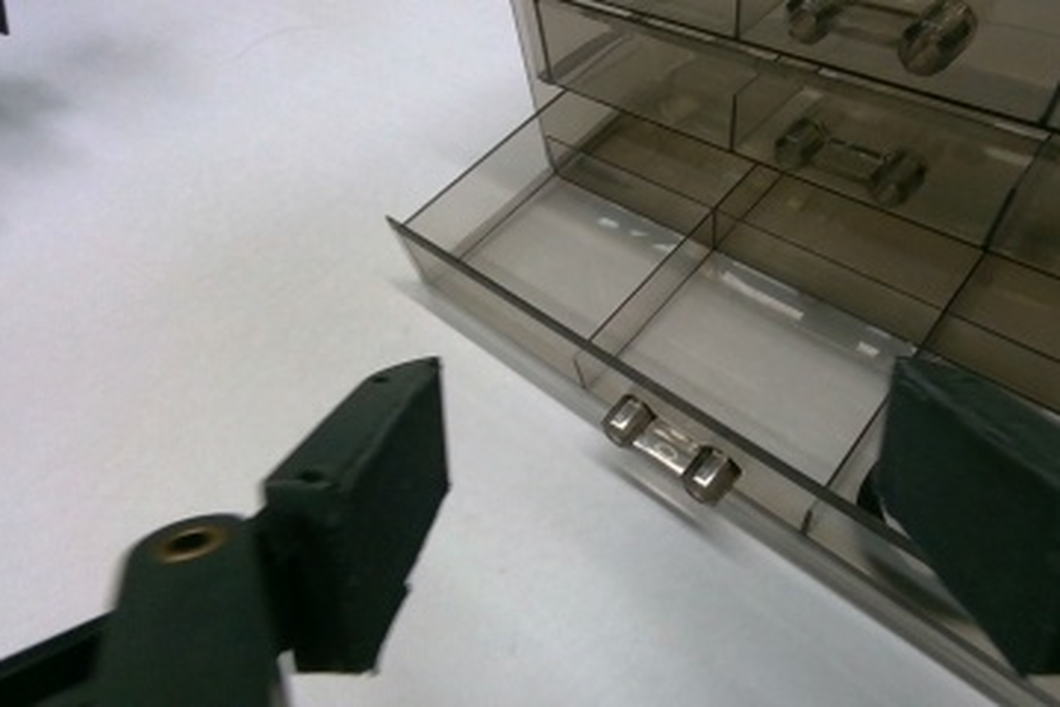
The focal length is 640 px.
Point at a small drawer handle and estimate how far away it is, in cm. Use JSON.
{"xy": [640, 431], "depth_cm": 16.1}
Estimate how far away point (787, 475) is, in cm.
13.5
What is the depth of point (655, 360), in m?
0.19
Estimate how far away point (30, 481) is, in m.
0.20
